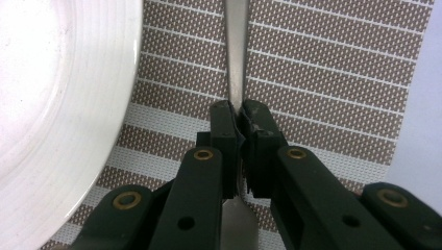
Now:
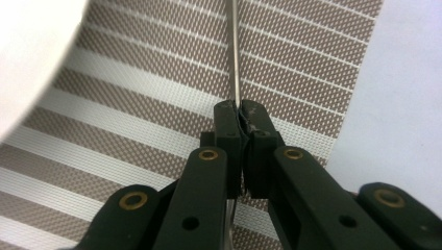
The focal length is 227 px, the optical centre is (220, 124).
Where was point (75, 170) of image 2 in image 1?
hidden
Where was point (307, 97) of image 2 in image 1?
[348, 96]
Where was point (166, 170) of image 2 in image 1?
hidden
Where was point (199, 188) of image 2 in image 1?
on the gripper
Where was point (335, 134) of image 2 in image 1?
[381, 132]
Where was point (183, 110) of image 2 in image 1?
hidden
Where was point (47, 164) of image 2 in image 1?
hidden
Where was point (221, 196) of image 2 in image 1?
on the gripper
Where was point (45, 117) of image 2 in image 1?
hidden
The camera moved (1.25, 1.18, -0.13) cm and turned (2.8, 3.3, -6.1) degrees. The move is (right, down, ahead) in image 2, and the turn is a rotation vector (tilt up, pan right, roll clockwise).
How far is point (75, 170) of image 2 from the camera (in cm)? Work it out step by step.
In image 1: hidden, so can't triangulate
Depth: about 11.1 cm
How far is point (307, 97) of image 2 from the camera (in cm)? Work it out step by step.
In image 1: (348, 96)
Lens distortion: small
Corrected for the turn = (348, 96) rotated by (-2.8, -3.3, 6.1) degrees = (332, 120)
Disparity in x = 332 - 307 = 25 px
Pixels from centre = 332 - 220 = 112 px
Depth = (focal length * move right - pixels from centre * move ahead) / disparity = (227 * 1.25 - 112 * (-0.13)) / 25 = (283.75 - (-14.56)) / 25 = 298.31 / 25 = 11.9 cm
